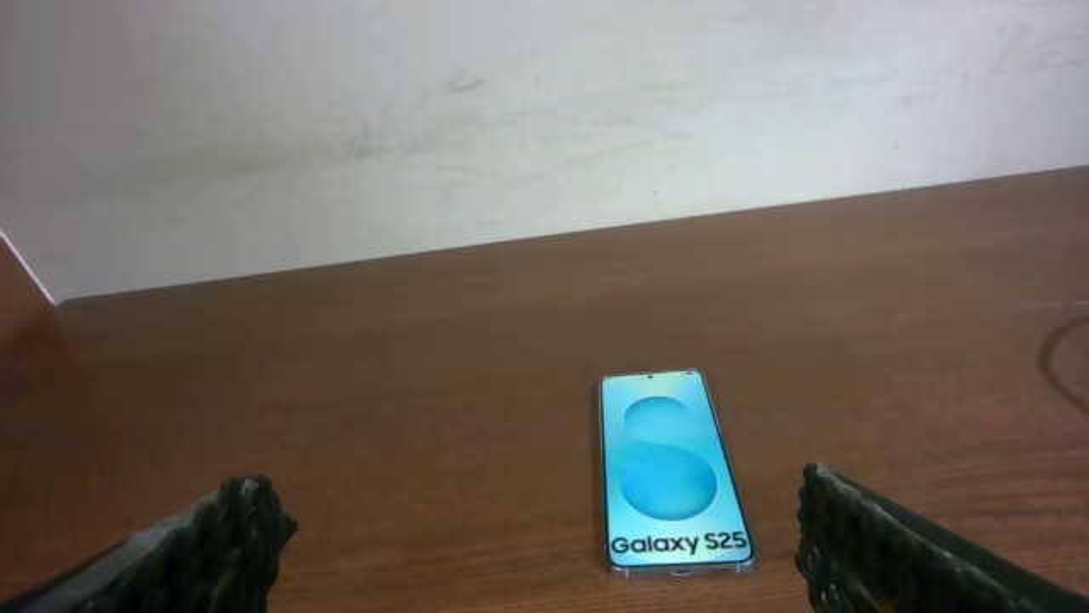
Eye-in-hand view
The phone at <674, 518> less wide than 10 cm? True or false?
True
